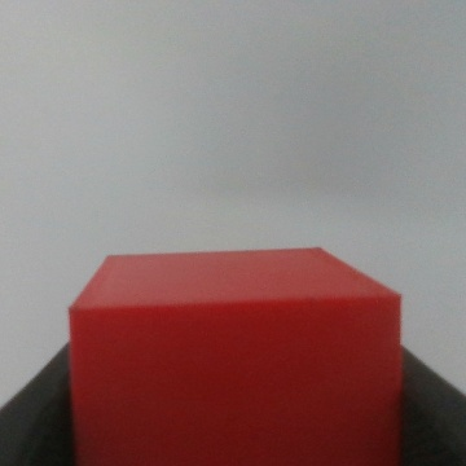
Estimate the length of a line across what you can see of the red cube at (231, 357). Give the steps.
Physical size ≈ 5.6 cm
Opposite edges: (70, 357), (400, 357)
Apparent size = 400 - 70 = 330 px
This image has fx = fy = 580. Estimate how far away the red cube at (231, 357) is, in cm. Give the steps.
Depth = focal length × physical size / apparent size = 580 × 5.6 / 330 = 9.8 cm
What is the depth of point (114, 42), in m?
0.204
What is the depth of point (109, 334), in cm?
9.8
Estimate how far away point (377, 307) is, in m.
0.109
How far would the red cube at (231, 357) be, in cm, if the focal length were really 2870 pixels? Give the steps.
Depth = focal length × physical size / apparent size = 2870 × 5.6 / 330 = 48.7 cm
